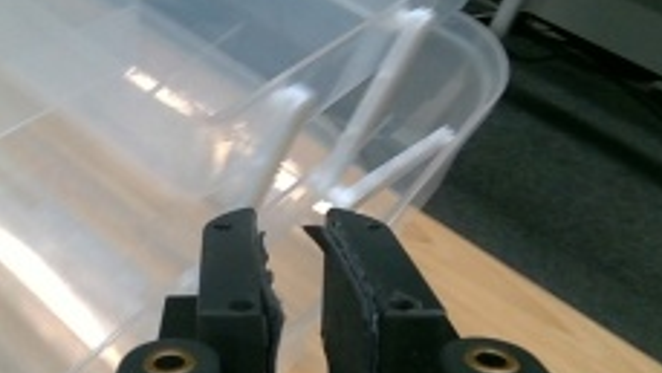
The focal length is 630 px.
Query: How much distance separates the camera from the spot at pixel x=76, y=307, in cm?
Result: Approx. 29.2 centimetres
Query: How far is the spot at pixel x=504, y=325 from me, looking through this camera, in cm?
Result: Approx. 36.8 centimetres
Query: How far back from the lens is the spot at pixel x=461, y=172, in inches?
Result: Approx. 59.2 inches
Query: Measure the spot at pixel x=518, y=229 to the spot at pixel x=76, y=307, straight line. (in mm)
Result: Approx. 1244 millimetres
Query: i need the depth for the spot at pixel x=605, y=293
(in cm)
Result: Approx. 135.2 centimetres
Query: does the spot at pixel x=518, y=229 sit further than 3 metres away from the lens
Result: No
